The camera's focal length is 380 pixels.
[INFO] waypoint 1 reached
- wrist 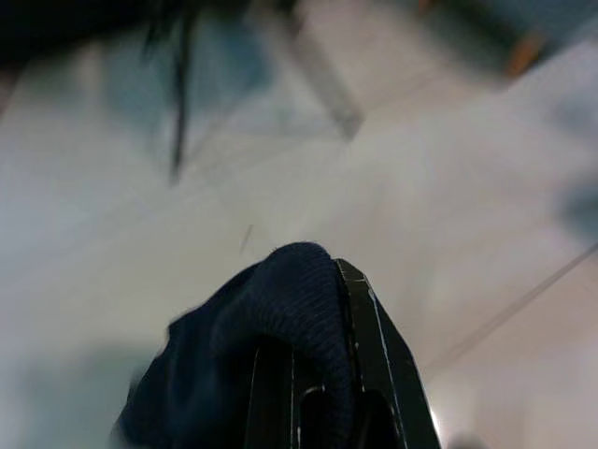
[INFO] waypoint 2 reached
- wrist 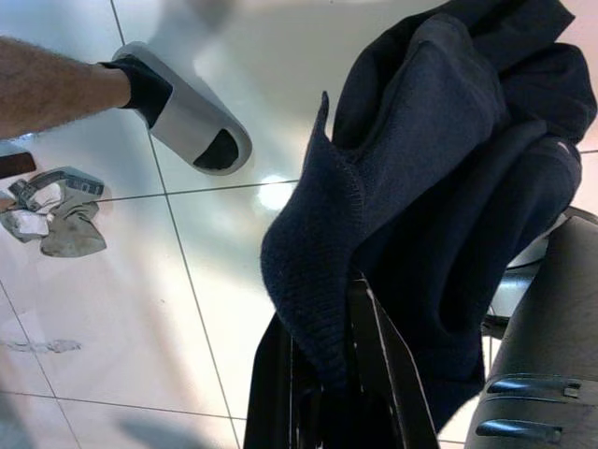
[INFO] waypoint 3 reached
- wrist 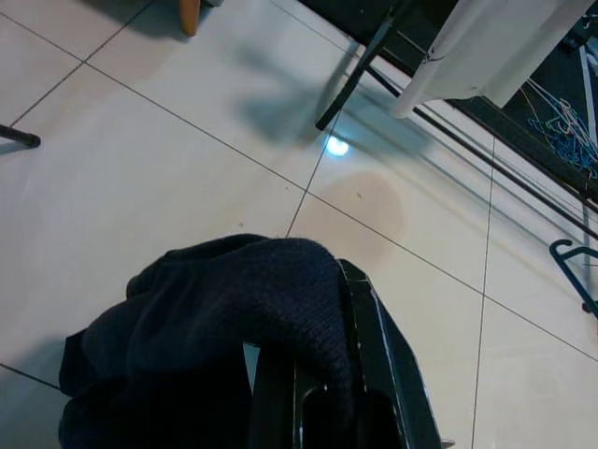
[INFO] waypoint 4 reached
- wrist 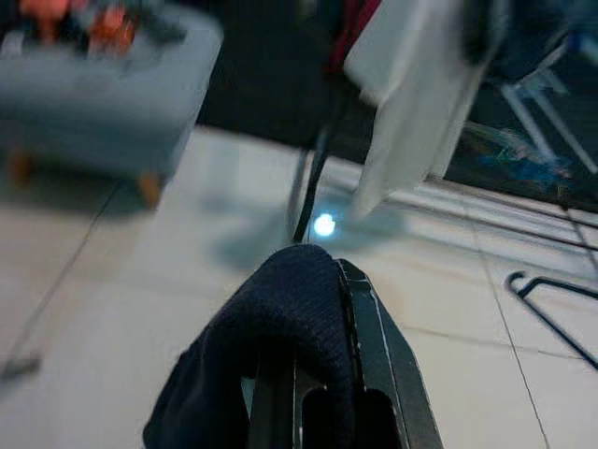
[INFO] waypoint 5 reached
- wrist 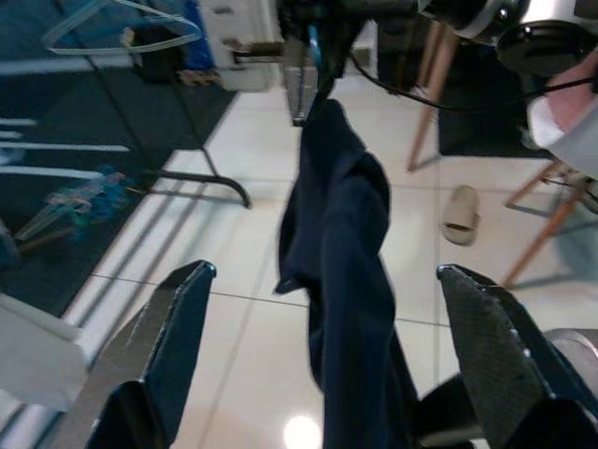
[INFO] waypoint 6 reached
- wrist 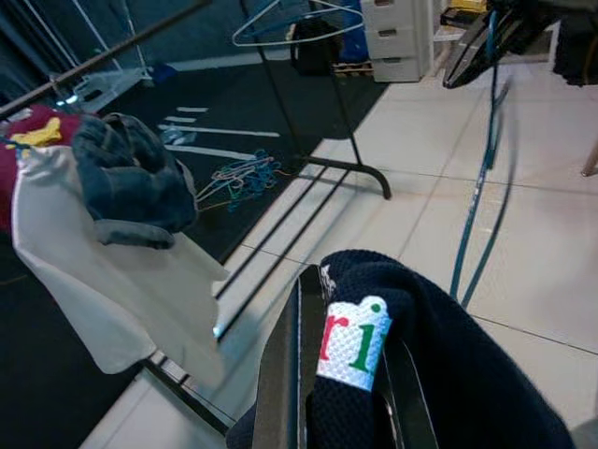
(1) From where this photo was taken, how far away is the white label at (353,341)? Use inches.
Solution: approx. 2.5 inches
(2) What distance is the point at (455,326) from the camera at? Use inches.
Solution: approx. 3.1 inches
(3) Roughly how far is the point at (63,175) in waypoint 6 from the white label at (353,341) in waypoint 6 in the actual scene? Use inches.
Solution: approx. 30.2 inches
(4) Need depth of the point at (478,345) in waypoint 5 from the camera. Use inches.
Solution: approx. 3.5 inches
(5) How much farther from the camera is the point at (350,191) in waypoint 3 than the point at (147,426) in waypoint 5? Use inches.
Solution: 37.8 inches
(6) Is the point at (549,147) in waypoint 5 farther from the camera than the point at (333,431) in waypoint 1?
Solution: yes
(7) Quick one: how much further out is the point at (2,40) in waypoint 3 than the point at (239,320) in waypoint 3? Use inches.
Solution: approx. 29.5 inches
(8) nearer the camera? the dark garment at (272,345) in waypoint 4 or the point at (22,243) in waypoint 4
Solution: the dark garment at (272,345) in waypoint 4
